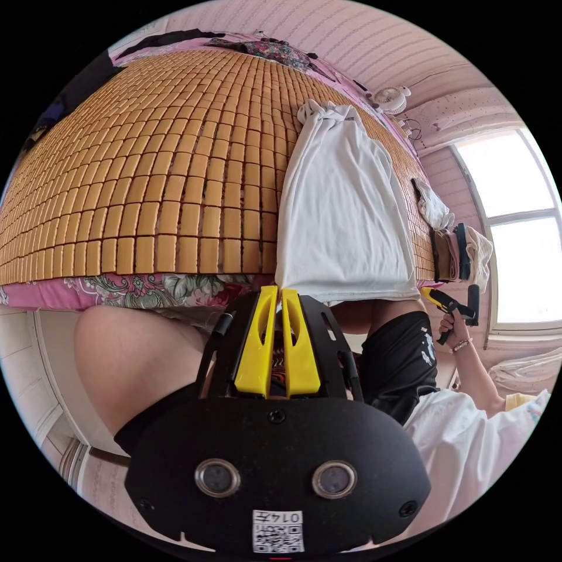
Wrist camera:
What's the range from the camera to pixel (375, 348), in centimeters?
31 centimeters, roughly.
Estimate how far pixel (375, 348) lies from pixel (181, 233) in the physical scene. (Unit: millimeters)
Just about 393 millimeters.
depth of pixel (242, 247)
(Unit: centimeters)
The camera is 17 centimeters from pixel (242, 247).
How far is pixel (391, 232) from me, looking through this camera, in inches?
Its depth is about 12 inches.
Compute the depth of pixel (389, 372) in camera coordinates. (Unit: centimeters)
That's 25 centimeters.
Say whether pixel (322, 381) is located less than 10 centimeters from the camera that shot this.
Yes.
